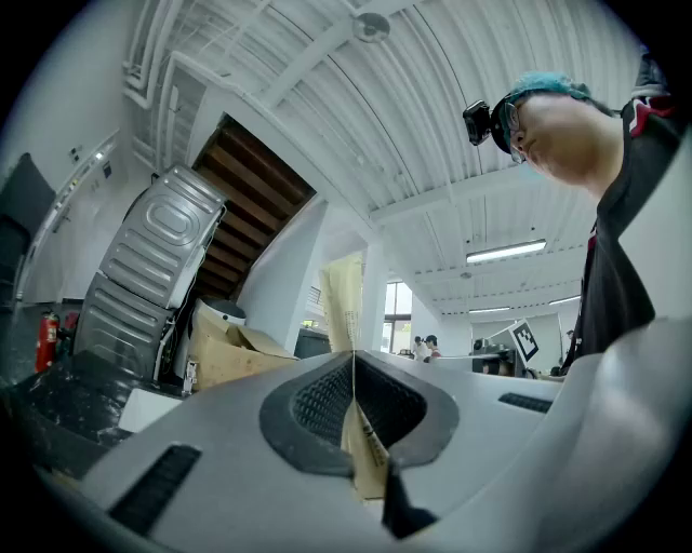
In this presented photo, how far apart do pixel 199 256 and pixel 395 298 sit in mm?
4670

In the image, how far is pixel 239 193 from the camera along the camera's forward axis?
1545 mm

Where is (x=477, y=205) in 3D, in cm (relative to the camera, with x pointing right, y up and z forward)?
(157.8, 83.3, 158.5)

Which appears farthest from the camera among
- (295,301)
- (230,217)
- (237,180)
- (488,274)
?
(488,274)

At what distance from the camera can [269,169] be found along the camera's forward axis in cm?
142.4

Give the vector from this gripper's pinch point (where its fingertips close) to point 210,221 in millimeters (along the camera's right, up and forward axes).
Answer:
(-903, 397, 750)

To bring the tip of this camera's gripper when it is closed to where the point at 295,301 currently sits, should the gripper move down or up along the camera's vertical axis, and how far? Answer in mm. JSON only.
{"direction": "down", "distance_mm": 169}

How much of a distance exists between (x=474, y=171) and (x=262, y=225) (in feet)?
8.15

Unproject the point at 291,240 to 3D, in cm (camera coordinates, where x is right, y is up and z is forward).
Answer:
(-68.4, 41.9, 192.8)

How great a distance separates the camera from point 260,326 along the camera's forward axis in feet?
4.82

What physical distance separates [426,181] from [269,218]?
73.52 inches

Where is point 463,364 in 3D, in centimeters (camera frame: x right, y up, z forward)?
(15.3, -12.0, 17.3)

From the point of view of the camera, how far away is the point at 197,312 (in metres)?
0.88

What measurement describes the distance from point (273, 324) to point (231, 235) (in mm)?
1350

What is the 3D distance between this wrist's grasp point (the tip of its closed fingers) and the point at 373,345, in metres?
1.70

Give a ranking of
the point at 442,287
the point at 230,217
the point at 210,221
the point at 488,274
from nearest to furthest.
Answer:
the point at 210,221
the point at 230,217
the point at 488,274
the point at 442,287

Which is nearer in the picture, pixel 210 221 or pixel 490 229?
pixel 210 221

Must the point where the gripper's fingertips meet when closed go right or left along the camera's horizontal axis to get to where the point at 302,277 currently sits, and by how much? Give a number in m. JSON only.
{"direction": "left", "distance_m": 0.391}

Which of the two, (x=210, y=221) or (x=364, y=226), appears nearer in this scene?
(x=210, y=221)

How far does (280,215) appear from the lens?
1.87 metres

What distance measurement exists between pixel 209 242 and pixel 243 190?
0.79 meters

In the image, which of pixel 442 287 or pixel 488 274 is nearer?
pixel 488 274

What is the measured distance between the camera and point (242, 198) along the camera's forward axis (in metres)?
1.58

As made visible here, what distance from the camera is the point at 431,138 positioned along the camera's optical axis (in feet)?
3.41

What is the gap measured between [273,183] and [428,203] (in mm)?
1713

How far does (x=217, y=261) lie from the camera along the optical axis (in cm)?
193.5

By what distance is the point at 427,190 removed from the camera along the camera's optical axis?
1626 mm
